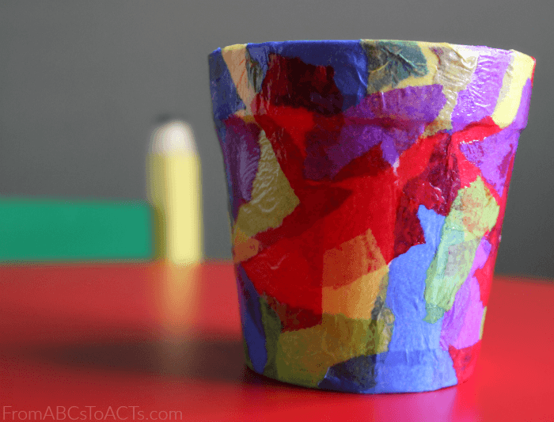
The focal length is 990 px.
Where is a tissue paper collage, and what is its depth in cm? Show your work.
Position in the image: (366, 203)
Edges: (356, 391), (375, 42)
Apparent span = √((375 − 356)² + (391 − 42)²) = 350 px
True span ≈ 9.6 cm
Depth = focal length × true span ÷ apparent span = 990 × 9.6 ÷ 350 = 27.2 cm
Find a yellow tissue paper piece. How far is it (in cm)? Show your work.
Position in the image: (329, 347)
Edges: (275, 366), (392, 321)
Apparent span = √((392 − 275)² + (366 − 321)²) = 125 px
True span ≈ 3.5 cm
Depth = focal length × true span ÷ apparent span = 990 × 3.5 ÷ 125 = 27.7 cm
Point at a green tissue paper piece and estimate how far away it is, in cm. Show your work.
Position in the image: (458, 246)
Edges: (428, 321), (483, 183)
Apparent span = √((483 − 428)² + (321 − 183)²) = 149 px
True span ≈ 4.1 cm
Depth = focal length × true span ÷ apparent span = 990 × 4.1 ÷ 149 = 27.2 cm
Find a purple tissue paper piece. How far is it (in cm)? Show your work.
Position in the image: (380, 127)
Edges: (304, 172), (442, 91)
Apparent span = √((442 − 304)² + (172 − 91)²) = 160 px
True span ≈ 4.2 cm
Depth = focal length × true span ÷ apparent span = 990 × 4.2 ÷ 160 = 26.0 cm
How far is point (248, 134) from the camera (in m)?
0.28
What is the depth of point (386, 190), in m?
0.26
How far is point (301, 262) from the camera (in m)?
0.27
